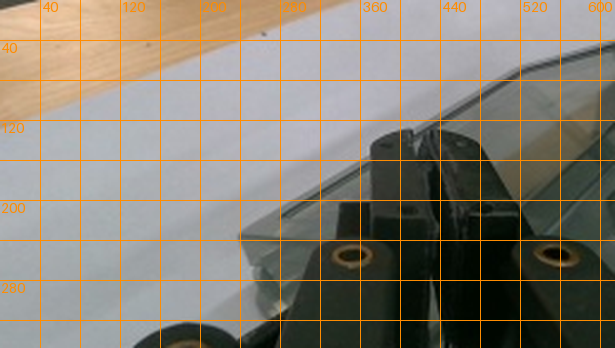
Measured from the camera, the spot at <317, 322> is 6.2 centimeters away.
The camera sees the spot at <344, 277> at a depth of 7.0 centimeters.
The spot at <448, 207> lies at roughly 8.3 centimeters from the camera.
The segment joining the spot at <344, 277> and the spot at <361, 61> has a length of 28.3 centimeters.
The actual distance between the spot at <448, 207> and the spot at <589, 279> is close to 2.5 centimeters.
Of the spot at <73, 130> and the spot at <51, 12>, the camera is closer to the spot at <73, 130>.
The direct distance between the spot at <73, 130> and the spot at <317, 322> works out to 24.2 centimeters.
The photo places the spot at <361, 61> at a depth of 33.7 centimeters.
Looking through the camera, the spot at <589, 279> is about 6.4 centimeters away.
